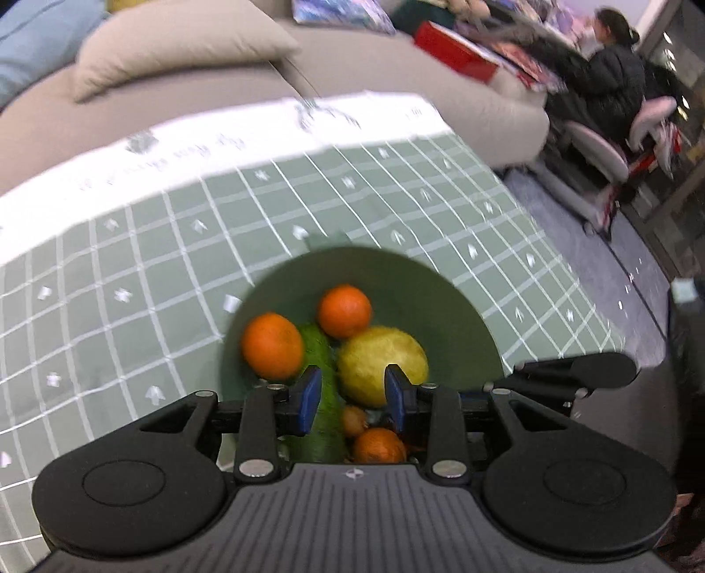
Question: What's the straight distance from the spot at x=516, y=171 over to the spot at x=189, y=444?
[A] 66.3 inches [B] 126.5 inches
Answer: [A] 66.3 inches

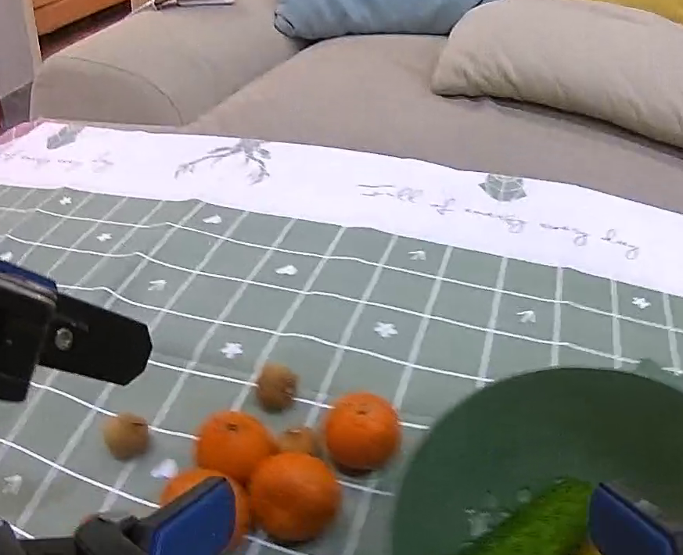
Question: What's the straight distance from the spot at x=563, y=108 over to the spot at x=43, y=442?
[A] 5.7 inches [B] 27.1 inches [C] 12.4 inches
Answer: [B] 27.1 inches

